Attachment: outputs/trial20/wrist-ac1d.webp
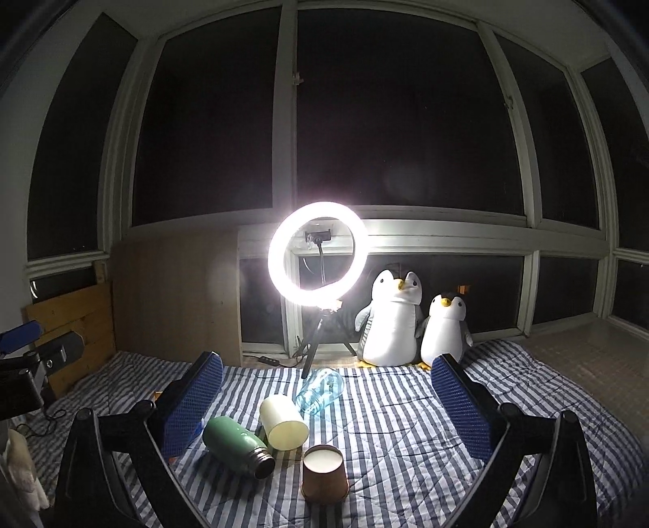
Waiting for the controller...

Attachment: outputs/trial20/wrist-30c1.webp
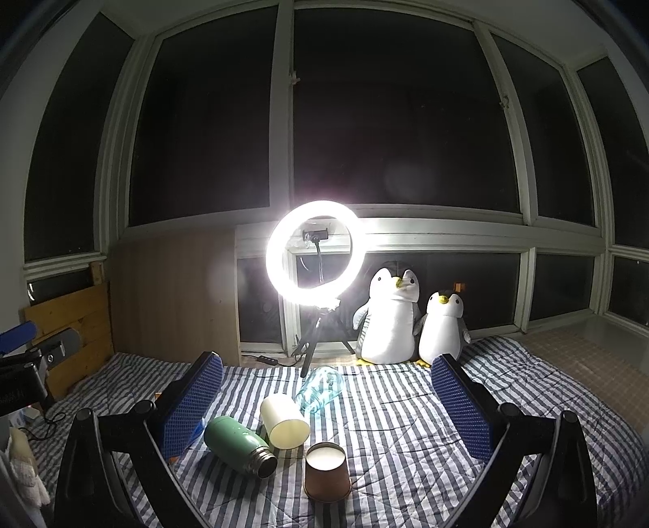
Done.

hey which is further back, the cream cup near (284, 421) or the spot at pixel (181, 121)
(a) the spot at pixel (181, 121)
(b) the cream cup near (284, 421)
a
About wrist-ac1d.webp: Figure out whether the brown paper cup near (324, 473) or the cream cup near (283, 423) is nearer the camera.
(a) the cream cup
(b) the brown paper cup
b
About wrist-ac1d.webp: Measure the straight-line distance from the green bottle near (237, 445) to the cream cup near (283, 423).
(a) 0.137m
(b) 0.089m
b
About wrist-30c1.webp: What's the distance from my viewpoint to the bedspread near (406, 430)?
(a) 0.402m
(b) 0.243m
a
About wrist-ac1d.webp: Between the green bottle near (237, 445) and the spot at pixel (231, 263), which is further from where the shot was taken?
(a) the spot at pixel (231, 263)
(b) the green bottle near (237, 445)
a
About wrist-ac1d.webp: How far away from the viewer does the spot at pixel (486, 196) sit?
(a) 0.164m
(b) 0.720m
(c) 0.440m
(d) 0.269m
b
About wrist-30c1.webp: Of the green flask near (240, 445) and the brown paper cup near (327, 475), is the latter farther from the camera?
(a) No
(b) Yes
a
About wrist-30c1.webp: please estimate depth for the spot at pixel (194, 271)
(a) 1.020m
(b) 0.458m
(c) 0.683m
c
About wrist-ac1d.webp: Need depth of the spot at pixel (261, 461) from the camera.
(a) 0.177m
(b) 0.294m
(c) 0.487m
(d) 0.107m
b
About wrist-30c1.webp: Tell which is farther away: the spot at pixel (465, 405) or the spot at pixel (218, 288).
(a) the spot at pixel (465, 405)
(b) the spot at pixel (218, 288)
b
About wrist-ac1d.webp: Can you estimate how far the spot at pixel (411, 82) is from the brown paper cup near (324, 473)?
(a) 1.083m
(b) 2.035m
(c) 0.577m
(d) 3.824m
a
